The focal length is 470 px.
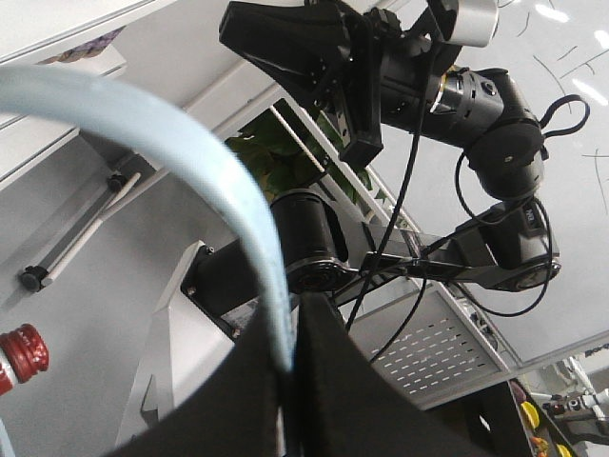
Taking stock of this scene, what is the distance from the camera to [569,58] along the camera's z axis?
979 millimetres

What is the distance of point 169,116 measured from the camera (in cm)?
7.3

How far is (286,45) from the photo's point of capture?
0.297 meters

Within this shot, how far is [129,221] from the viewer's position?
1531 millimetres

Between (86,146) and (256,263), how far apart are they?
159.4 cm

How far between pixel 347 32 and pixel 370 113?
0.205ft

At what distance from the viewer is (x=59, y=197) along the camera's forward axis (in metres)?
1.342

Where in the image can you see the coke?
(20,349)

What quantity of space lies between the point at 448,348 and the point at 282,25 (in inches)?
50.08

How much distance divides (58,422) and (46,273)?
1.151 ft

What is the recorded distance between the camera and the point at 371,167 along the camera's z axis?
116.1 cm

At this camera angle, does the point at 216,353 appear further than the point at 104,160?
No

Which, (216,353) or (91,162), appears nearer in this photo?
(216,353)

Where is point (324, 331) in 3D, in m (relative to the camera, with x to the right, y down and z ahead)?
(0.006, 0.025, 0.094)

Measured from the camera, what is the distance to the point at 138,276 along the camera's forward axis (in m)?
1.457

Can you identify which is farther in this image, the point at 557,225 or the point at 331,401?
the point at 557,225

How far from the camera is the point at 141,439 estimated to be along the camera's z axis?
0.058 m

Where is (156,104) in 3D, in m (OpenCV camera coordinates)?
(-0.021, -0.016, 0.073)
